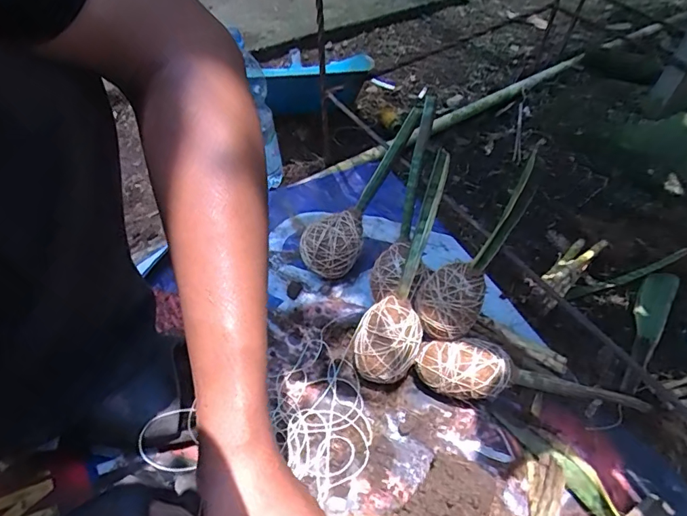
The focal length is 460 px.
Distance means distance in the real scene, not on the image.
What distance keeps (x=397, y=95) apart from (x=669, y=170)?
0.475 metres

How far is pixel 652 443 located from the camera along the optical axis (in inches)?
19.48

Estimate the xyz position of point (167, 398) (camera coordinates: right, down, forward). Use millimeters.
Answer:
(-171, 137, 453)

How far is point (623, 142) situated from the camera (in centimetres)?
77.3

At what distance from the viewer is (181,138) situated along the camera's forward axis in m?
0.244

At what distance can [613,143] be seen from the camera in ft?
2.561

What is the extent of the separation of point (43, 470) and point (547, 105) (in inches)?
37.19

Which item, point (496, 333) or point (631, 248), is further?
point (631, 248)

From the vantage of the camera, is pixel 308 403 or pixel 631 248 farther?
pixel 631 248

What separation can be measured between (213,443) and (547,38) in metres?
1.203

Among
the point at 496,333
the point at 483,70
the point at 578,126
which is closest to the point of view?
the point at 496,333

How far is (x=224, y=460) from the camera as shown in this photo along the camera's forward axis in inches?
9.01

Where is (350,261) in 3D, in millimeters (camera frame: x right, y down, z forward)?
(9, 5, 593)

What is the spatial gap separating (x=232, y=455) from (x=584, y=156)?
784 mm

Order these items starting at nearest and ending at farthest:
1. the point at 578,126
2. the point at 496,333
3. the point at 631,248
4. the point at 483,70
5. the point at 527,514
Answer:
1. the point at 527,514
2. the point at 496,333
3. the point at 631,248
4. the point at 578,126
5. the point at 483,70

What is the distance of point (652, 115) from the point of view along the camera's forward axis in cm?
78.0

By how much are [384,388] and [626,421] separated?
0.870 feet

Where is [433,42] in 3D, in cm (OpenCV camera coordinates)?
(20.2, -48.2, 104.1)

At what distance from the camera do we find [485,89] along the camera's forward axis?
0.907m

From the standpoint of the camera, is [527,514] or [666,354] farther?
[666,354]

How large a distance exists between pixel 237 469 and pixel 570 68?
100.4cm

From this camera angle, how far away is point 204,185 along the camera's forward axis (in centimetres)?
24.3

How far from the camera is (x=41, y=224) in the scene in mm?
288
